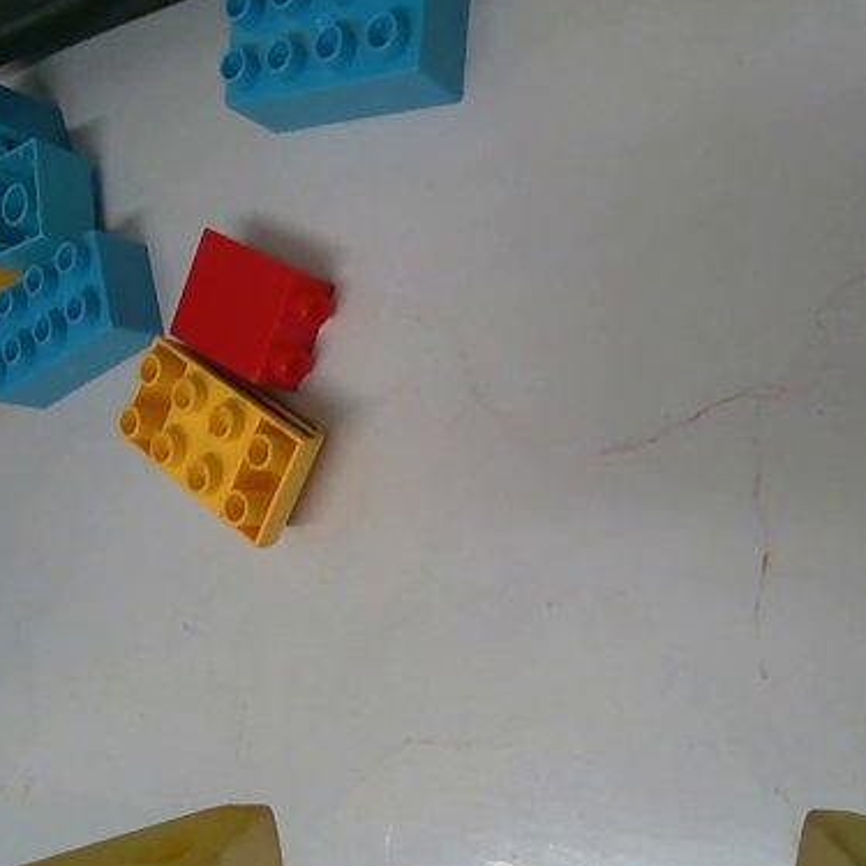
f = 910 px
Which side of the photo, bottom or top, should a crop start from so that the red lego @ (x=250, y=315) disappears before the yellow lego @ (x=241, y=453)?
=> Top
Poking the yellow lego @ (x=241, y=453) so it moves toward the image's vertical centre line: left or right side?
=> Left
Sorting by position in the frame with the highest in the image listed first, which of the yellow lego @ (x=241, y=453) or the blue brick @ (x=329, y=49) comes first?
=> The blue brick
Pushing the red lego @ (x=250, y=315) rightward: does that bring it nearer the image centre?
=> Yes
